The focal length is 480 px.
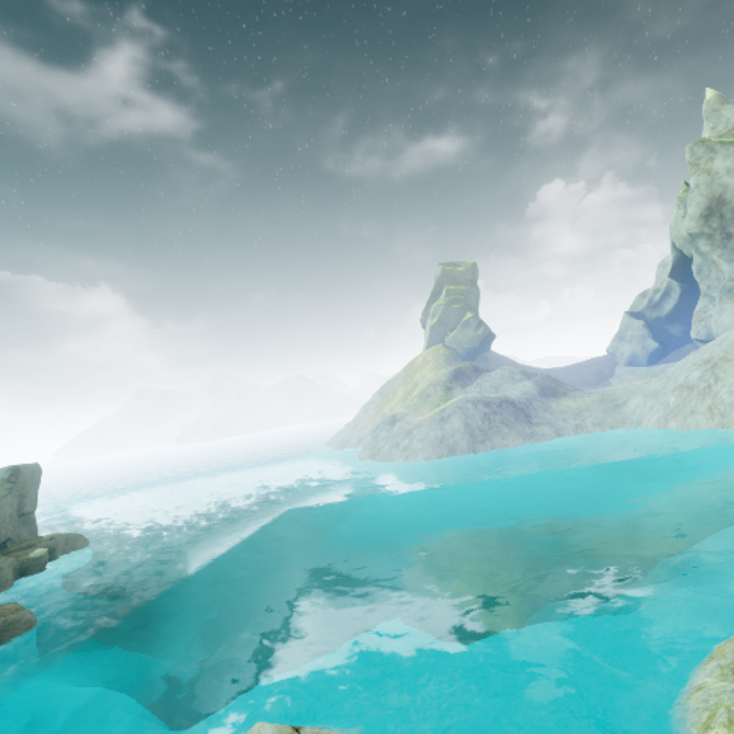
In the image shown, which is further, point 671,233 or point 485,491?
point 671,233

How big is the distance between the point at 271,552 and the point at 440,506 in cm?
1647

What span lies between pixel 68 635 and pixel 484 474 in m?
26.5

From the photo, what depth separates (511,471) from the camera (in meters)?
35.5

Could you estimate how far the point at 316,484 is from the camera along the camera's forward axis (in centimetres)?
6198

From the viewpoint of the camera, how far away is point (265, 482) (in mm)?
72505

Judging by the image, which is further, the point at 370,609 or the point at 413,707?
the point at 370,609

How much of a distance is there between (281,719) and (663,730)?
6.97 m

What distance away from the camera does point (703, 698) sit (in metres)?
7.17

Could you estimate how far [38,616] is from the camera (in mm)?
25065

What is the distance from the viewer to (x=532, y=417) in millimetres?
42951

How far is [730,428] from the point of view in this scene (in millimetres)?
29754

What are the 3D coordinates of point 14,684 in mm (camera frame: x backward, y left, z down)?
(-15587, 10361, 9451)

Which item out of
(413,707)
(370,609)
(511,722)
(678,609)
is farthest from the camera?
(370,609)

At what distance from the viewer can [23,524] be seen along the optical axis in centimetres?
3056

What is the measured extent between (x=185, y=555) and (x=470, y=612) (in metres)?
38.5

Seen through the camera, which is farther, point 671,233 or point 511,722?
point 671,233

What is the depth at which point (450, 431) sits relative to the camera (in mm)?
42422

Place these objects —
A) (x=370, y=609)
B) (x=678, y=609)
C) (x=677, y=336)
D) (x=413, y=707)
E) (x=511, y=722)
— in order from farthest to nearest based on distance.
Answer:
1. (x=677, y=336)
2. (x=370, y=609)
3. (x=678, y=609)
4. (x=413, y=707)
5. (x=511, y=722)

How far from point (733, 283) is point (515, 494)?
2918 cm

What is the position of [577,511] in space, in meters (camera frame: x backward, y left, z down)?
(-30.44, -13.78, 9.40)

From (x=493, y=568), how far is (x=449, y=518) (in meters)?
6.02

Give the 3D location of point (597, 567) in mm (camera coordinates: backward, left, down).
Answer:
(-23147, -11462, 9922)
